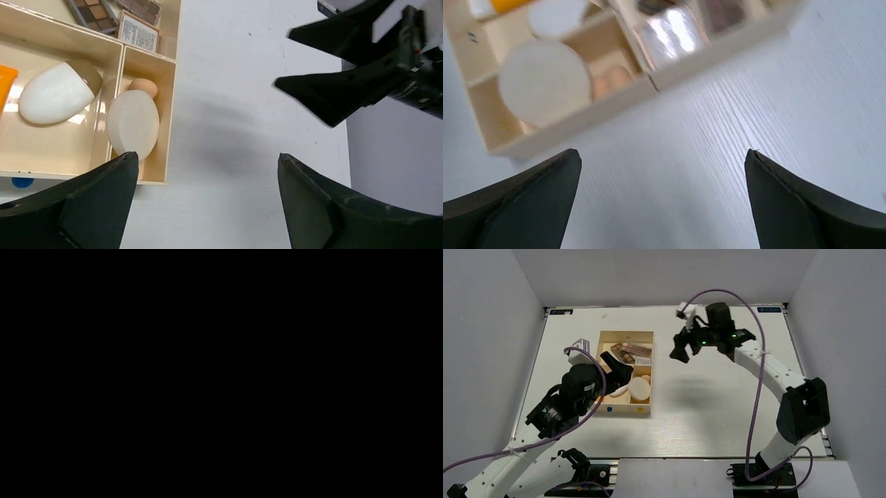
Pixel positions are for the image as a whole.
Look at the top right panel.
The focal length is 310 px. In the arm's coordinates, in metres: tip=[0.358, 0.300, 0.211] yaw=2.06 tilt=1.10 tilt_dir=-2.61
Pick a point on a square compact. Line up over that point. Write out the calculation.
Square compact: at (669, 35)
Spot straight below the gripper: (683, 175)
Gap right in the image ≈ -0.014 m
Gap up in the image ≈ 0.149 m
Image right, in the arm's axes = (cos(yaw), sin(yaw)) = (cos(2.06), sin(2.06)) = (-0.470, 0.883)
Image up, in the arm's axes = (-sin(yaw), cos(yaw)) = (-0.883, -0.470)
Move = gap right × image right + gap up × image up = -0.014 × (-0.470, 0.883) + 0.149 × (-0.883, -0.470) = (-0.125, -0.082) m
Target = tip + move = (0.358, 0.300) + (-0.125, -0.082) = (0.233, 0.218) m
Distance to move = √((-0.125)² + (-0.082)²) = 0.149 m
Lined up before the move (within 0.02 m)? 0.149 ≥ 0.02, so no
